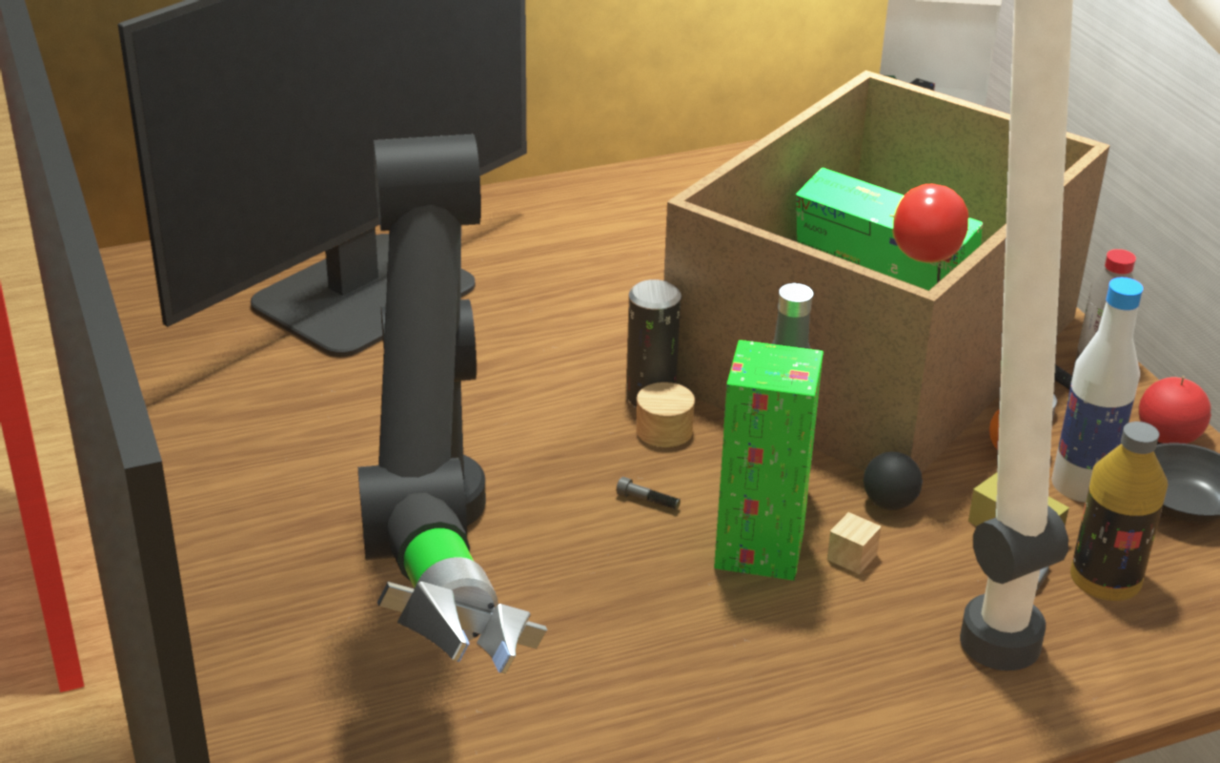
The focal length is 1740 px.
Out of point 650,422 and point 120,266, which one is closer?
point 650,422

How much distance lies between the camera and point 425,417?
135.8 centimetres

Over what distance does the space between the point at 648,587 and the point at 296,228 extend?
1.900 ft

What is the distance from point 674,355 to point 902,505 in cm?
28.6

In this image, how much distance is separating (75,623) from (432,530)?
5.334 feet

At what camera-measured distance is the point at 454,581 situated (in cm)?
123.8

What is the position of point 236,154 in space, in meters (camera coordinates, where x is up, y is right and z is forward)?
(0.229, -0.378, 1.759)

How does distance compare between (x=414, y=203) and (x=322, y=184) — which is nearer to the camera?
(x=414, y=203)

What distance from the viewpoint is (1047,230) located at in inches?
52.33

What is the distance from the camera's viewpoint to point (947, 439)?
1.772 meters

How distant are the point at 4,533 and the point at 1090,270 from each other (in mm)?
1809

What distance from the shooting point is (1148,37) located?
2.114 meters

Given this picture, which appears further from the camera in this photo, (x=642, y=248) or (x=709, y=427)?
(x=642, y=248)

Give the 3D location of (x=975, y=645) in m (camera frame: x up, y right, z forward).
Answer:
(-0.229, 0.318, 1.510)

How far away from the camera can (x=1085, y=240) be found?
191.4cm

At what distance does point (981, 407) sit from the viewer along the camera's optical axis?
1825 millimetres

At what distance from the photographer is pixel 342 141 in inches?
73.43
